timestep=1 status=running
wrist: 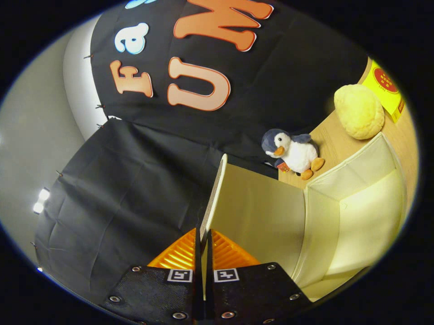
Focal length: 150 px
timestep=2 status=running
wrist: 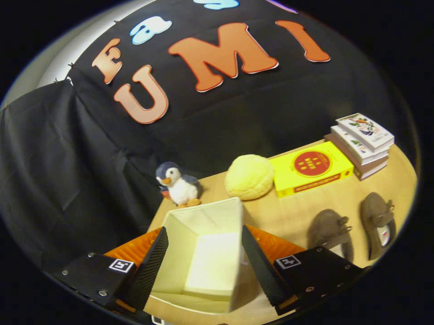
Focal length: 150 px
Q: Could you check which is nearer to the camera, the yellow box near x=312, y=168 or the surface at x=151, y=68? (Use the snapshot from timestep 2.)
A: yellow box near x=312, y=168
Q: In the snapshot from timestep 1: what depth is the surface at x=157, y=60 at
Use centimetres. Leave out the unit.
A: 48.5
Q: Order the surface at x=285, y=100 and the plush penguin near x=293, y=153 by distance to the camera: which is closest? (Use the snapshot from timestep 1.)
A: plush penguin near x=293, y=153
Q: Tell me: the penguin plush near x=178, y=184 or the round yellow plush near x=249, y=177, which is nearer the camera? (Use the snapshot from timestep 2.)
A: round yellow plush
